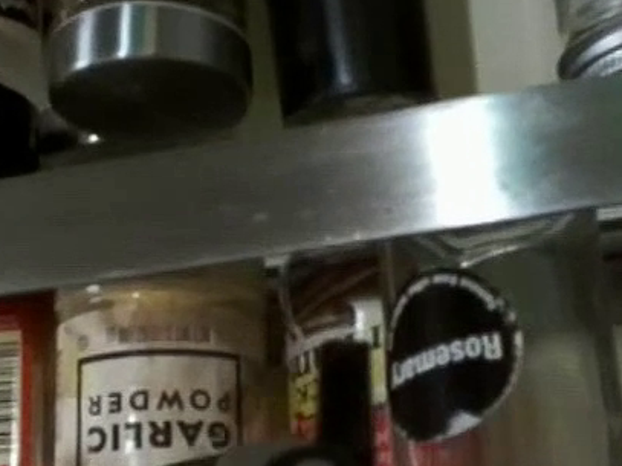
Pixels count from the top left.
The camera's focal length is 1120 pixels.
Of the point at [489, 303] and the point at [335, 272], the shallower in depth is the point at [489, 303].
The z-distance from the camera to the point at [532, 207] is 7.7 inches.
The distance from the point at [489, 303] to the point at [248, 390] is 2.2 inches.
The point at [31, 385] lies at roughly 9.8 inches from the camera.
In this image, the depth of the point at [248, 390] is roughly 8.9 inches.
